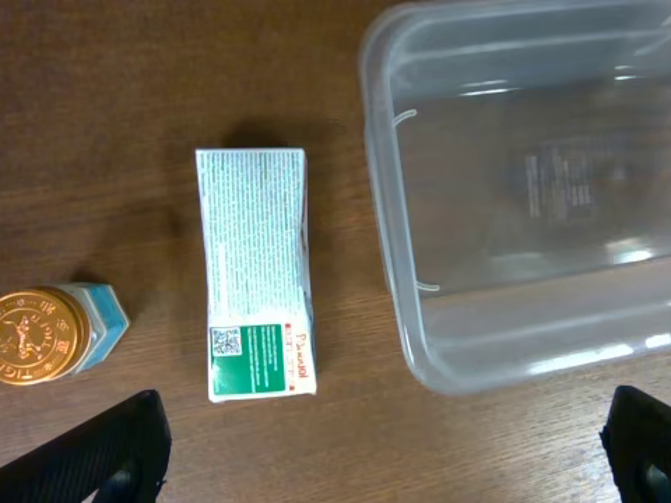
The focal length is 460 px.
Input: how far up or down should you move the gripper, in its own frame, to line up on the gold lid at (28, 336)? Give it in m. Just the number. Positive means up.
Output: -0.037
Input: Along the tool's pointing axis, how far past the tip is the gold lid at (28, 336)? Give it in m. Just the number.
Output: 0.076
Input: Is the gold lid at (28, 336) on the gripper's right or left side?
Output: left
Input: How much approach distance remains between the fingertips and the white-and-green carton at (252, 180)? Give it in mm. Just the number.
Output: 137
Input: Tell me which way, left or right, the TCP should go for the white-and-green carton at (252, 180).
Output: left
